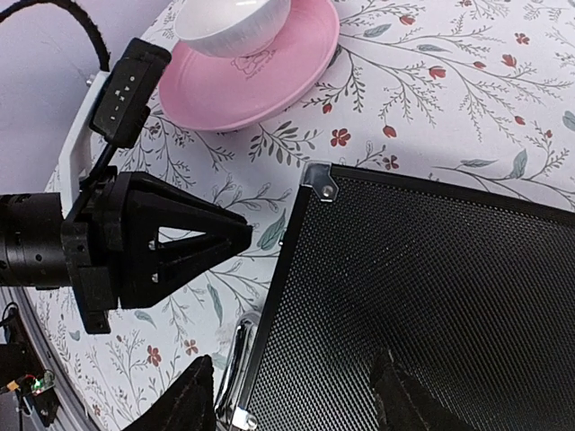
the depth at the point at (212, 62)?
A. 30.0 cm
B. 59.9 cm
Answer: A.
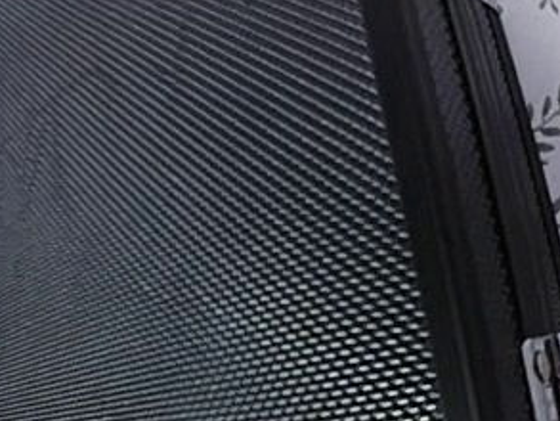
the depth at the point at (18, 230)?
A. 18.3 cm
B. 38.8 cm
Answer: A.
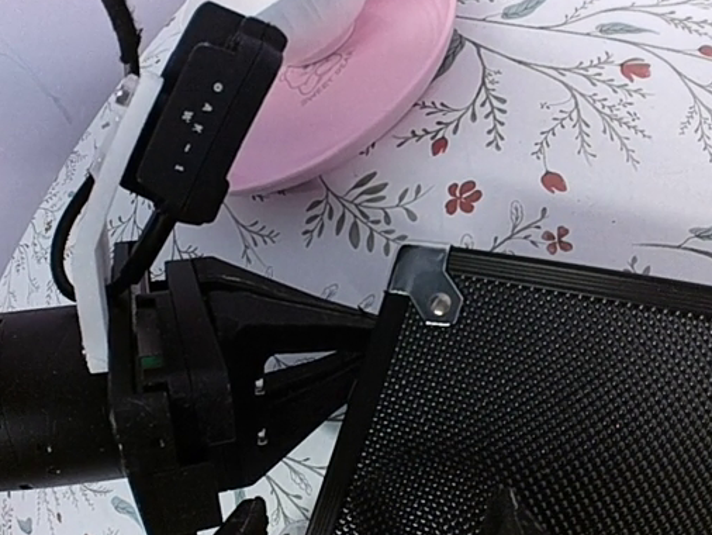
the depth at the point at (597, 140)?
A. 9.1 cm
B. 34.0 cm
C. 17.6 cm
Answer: C.
